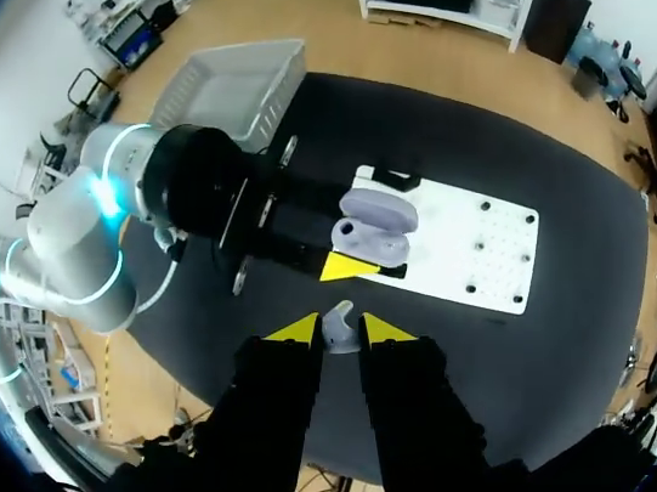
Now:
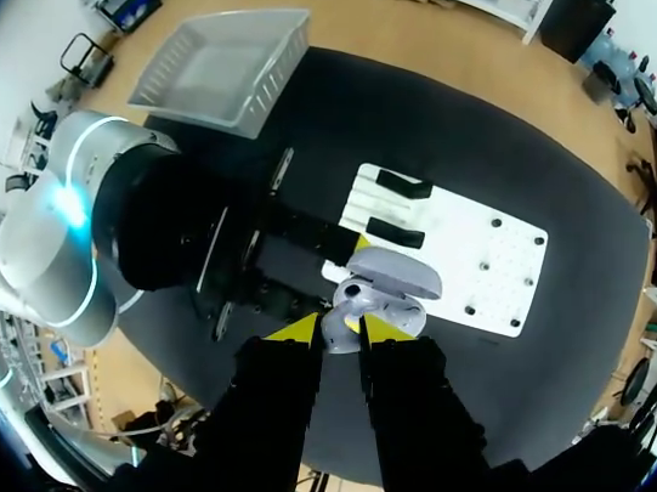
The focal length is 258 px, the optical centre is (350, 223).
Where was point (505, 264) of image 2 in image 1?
[500, 243]
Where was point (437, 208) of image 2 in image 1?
[428, 197]
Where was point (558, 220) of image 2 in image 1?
[546, 200]
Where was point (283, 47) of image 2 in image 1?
[284, 73]
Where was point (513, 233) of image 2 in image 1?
[503, 215]
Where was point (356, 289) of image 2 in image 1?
[349, 230]
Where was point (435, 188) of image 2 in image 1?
[424, 180]
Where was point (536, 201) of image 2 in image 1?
[522, 184]
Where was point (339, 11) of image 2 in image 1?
[332, 39]
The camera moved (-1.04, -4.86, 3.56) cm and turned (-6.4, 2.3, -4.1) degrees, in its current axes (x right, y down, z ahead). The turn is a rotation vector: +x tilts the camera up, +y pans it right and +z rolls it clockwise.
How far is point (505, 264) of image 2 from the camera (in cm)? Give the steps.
Same point in image 1: (500, 243)
Lens distortion: too large to triangulate
Estimated depth ≈ 30.3 cm
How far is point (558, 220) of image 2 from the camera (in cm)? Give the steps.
Same point in image 1: (546, 200)
Lens distortion: too large to triangulate
Estimated depth ≈ 30.7 cm
